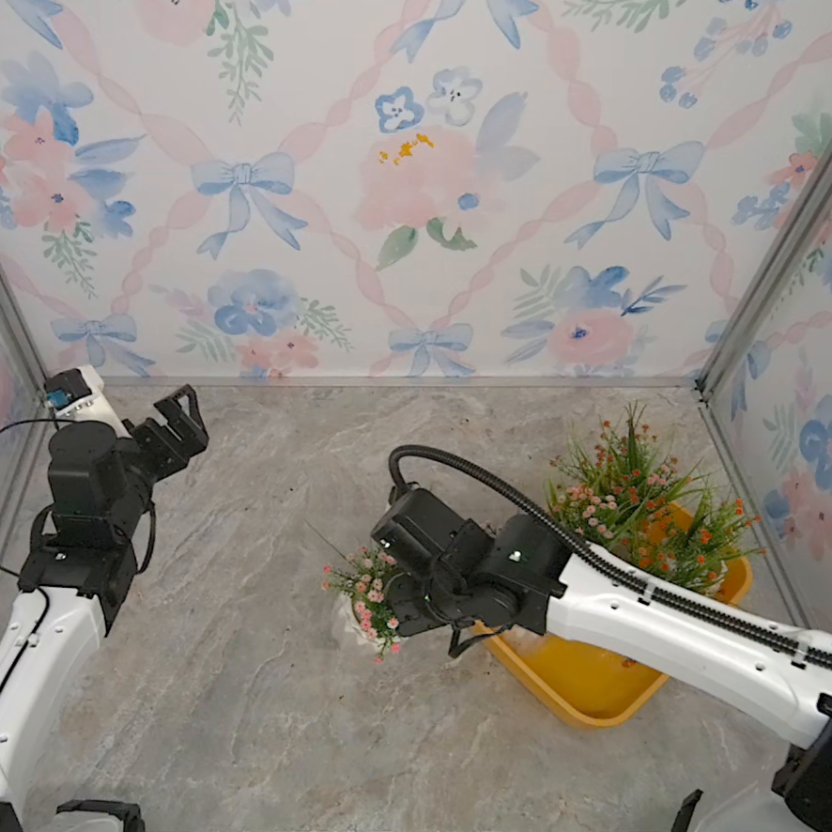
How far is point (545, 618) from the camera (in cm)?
52.8
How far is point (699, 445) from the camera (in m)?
1.145
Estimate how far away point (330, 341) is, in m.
1.204
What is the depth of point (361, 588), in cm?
69.5
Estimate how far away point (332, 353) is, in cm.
122.1
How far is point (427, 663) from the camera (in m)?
0.914
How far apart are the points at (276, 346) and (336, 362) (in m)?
0.111
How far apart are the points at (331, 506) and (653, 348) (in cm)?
63.4
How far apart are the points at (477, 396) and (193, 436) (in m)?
0.634
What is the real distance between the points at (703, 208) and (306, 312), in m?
0.608
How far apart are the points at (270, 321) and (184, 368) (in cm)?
18.7
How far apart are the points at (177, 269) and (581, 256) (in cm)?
62.4
